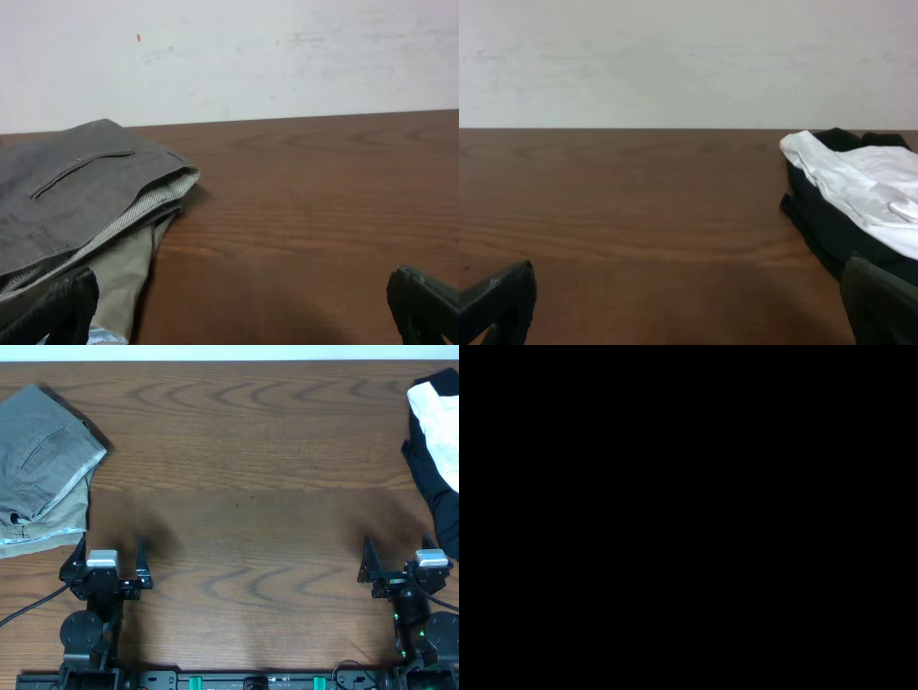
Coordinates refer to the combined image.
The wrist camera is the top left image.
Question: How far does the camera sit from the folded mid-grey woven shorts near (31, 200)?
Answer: Its depth is about 0.333 m.

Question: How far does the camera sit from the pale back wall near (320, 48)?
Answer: Its depth is about 0.535 m.

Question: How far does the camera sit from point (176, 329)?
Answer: Its depth is about 0.261 m.

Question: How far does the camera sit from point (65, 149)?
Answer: Its depth is about 0.391 m.

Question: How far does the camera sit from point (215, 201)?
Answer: Its depth is about 0.404 m.

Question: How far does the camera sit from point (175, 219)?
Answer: Its depth is about 0.380 m.

